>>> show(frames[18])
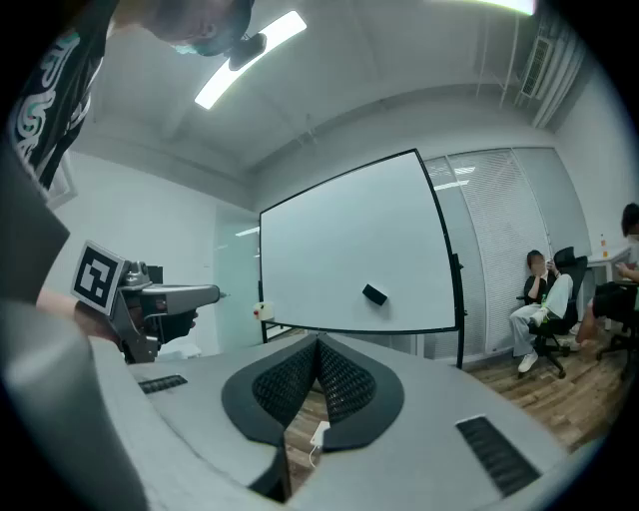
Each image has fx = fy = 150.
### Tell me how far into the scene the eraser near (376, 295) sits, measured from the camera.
0.65m

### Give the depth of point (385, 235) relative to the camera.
0.68m

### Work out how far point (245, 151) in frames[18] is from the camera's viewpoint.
2.29m

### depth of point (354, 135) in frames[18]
1.92m

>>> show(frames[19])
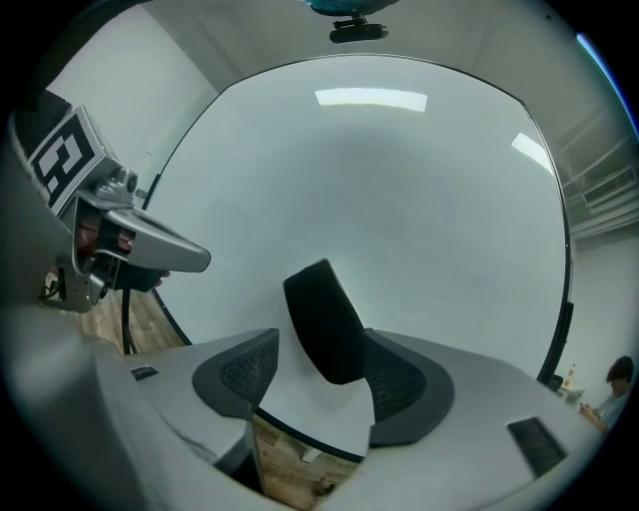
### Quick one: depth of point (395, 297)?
0.14m

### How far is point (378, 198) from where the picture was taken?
0.16m

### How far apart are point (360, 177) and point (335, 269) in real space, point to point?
0.12m

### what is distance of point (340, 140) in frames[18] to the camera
2.02m

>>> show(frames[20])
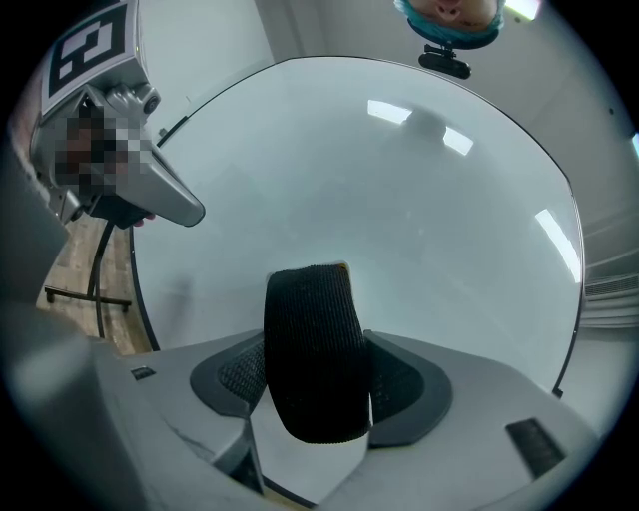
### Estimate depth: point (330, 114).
0.18m

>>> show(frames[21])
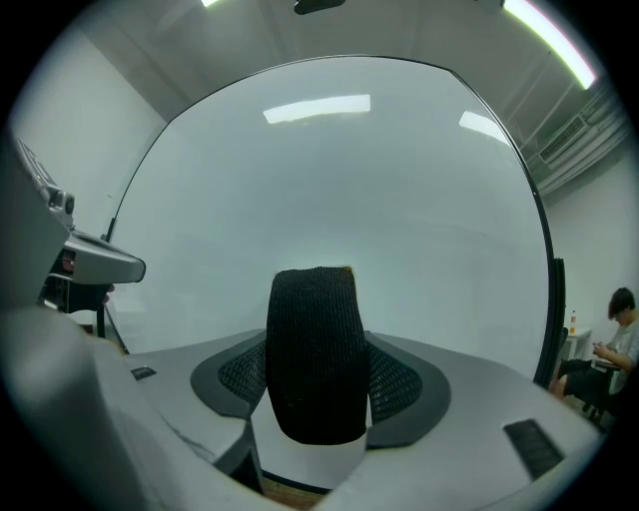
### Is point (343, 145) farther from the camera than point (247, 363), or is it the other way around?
point (343, 145)

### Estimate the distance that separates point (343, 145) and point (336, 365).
0.22m

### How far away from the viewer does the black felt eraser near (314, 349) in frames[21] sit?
0.08m

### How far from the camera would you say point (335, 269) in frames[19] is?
0.16m

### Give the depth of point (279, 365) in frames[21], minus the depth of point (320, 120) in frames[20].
-0.10m

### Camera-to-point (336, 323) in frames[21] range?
0.09m

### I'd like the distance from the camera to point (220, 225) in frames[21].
0.15m

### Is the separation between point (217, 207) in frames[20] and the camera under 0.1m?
no

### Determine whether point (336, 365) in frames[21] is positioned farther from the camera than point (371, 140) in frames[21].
no

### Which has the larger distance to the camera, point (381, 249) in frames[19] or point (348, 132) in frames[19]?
point (348, 132) in frames[19]

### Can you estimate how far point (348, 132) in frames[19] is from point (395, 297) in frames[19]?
0.24m

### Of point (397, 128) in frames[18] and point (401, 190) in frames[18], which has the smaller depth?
point (401, 190) in frames[18]

